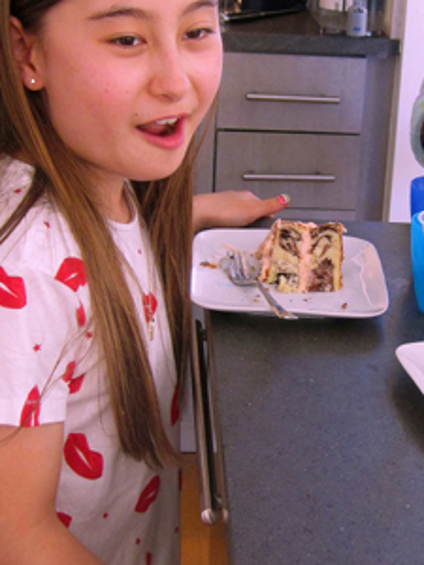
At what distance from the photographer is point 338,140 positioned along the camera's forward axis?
259 cm

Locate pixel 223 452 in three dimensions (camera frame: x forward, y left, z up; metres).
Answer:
(0.80, -0.01, -0.13)

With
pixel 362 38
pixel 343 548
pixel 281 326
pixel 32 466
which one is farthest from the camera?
pixel 362 38

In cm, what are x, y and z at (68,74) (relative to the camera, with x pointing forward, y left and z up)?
(87, 12, 17)

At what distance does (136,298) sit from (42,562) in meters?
0.28

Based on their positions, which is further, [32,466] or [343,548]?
[32,466]

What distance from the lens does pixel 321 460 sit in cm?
77

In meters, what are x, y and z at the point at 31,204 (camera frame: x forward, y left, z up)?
(0.88, 0.15, 0.06)

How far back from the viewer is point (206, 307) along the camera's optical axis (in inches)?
39.9

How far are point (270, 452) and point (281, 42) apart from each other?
185 cm

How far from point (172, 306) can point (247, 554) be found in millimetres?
461

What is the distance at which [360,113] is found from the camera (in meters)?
2.57

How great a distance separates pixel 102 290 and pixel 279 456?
0.73 ft

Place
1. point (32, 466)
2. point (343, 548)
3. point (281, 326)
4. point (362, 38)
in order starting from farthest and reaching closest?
point (362, 38)
point (281, 326)
point (32, 466)
point (343, 548)

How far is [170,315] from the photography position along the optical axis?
43.0 inches

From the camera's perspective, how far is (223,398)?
2.86 feet

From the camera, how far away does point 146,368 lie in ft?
3.14

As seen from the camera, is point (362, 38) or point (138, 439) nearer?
point (138, 439)

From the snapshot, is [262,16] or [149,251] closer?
[149,251]

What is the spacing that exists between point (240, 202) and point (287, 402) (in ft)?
1.55

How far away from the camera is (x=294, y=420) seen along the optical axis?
32.7 inches

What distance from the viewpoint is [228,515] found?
0.72 meters

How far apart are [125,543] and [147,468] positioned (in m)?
0.08
